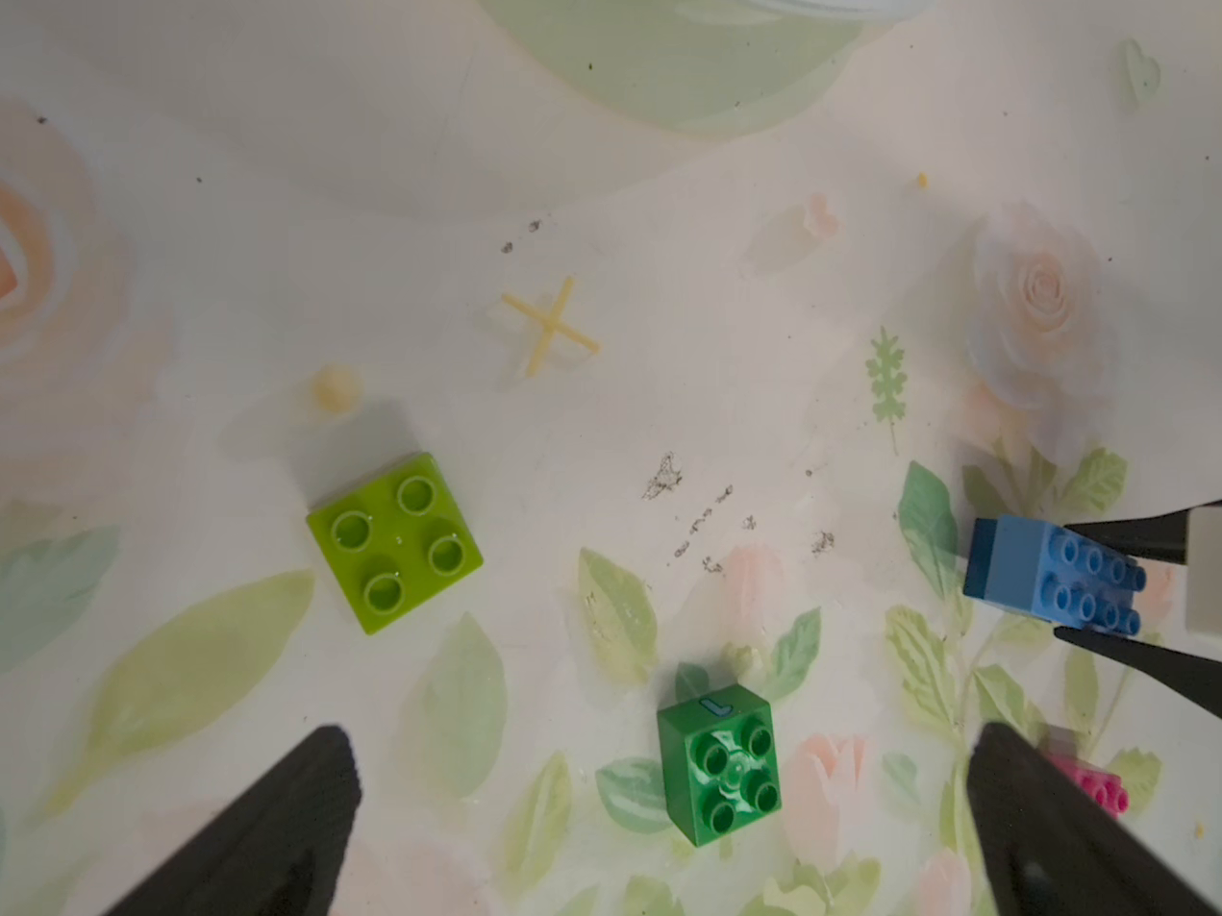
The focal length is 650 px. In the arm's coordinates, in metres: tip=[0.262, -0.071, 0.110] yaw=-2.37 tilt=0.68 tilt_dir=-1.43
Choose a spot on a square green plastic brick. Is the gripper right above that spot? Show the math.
Square green plastic brick: pixel (396, 543)
Spot straight below the gripper: (515, 602)
Error right in the picture ≈ -0.034 m
Error up in the picture ≈ 0.021 m
Picture right, in the arm's axes = (cos(yaw), sin(yaw)) = (cos(-2.37), sin(-2.37)) = (-0.717, -0.697)
Picture up, in the arm's axes = (-sin(yaw), cos(yaw)) = (0.697, -0.717)
Move = error right * picture right + error up * picture up = -0.034 * (-0.717, -0.697) + 0.021 * (0.697, -0.717) = (0.039, 0.009) m
Goal = tip + move = (0.262, -0.071) + (0.039, 0.009) = (0.301, -0.062) m
Length of the move = sqrt(0.039^2 + 0.009^2) = 0.040 m
Lined up (within 0.02 m)? 0.040 >= 0.02, so no
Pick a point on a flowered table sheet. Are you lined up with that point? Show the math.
Flowered table sheet: pixel (146, 179)
Spot straight below the gripper: (515, 602)
Error right in the picture ≈ -0.093 m
Error up in the picture ≈ 0.107 m
Picture right, in the arm's axes = (cos(yaw), sin(yaw)) = (cos(-2.37), sin(-2.37)) = (-0.717, -0.697)
Picture up, in the arm's axes = (-sin(yaw), cos(yaw)) = (0.697, -0.717)
Move = error right * picture right + error up * picture up = -0.093 * (-0.717, -0.697) + 0.107 * (0.697, -0.717) = (0.141, -0.012) m
Goal = tip + move = (0.262, -0.071) + (0.141, -0.012) = (0.403, -0.083) m
Length of the move = sqrt(0.141^2 + (-0.012)^2) = 0.142 m
Lined up (within 0.02 m)? 0.142 >= 0.02, so no
